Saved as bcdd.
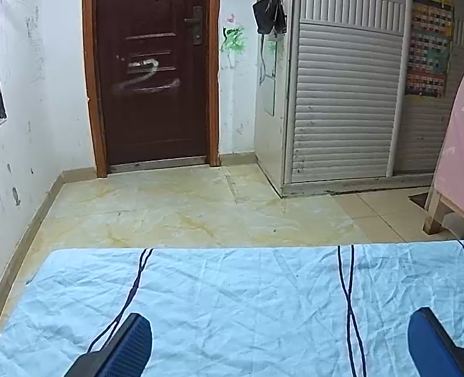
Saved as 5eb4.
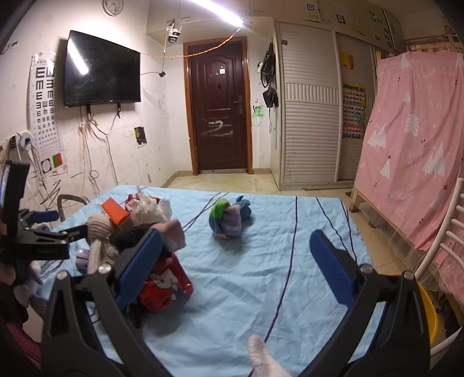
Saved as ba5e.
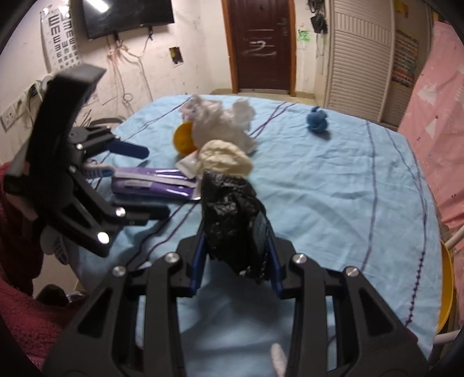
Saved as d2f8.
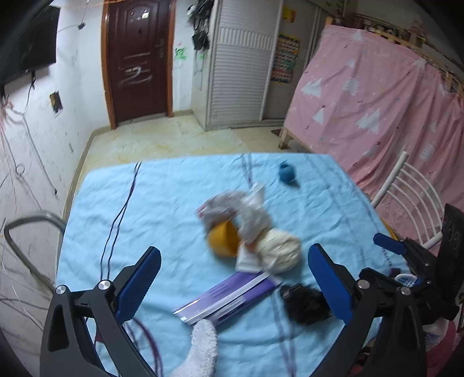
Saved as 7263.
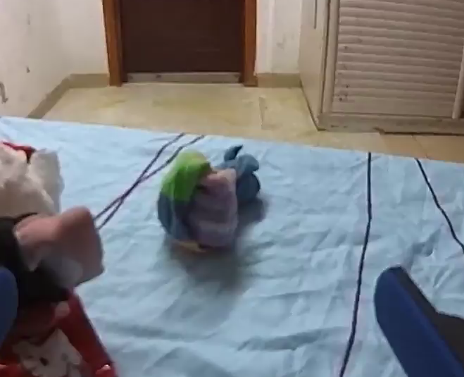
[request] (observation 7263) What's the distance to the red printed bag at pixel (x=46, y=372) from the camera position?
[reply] about 14 centimetres
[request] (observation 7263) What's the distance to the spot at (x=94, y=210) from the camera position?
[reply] about 29 centimetres
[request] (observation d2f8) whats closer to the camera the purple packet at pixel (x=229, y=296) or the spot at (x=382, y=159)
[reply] the purple packet at pixel (x=229, y=296)
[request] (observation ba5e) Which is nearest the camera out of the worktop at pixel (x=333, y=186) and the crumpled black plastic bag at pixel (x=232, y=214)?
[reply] the crumpled black plastic bag
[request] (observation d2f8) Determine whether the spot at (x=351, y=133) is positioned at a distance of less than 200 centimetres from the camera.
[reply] yes
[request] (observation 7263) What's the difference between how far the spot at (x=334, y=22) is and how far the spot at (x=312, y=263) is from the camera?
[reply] about 156 centimetres
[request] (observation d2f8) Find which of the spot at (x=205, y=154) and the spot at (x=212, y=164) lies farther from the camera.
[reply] the spot at (x=205, y=154)
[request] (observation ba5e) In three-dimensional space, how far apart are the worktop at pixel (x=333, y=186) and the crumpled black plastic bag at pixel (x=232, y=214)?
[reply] about 13 centimetres
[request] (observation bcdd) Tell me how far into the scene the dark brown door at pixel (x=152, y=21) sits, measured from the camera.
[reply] about 222 centimetres
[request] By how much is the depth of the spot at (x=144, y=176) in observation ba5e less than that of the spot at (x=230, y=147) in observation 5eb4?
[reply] 241 centimetres
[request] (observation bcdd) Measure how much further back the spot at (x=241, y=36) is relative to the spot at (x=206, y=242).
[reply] about 54 centimetres
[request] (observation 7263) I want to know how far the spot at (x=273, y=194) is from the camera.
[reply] about 30 centimetres
